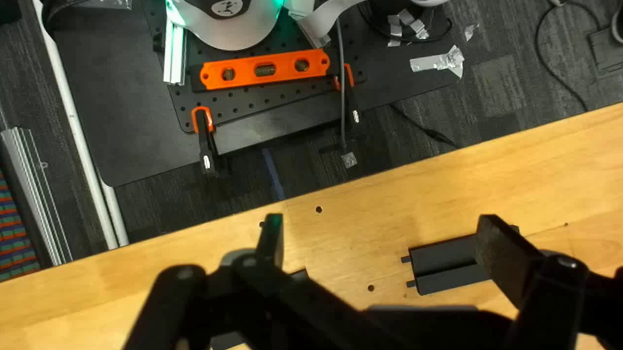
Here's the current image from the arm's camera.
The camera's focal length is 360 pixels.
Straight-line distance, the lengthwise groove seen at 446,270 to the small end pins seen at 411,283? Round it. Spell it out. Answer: Five centimetres
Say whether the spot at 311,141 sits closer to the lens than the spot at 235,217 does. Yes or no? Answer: No
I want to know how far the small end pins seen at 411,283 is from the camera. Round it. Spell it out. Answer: Fifty centimetres
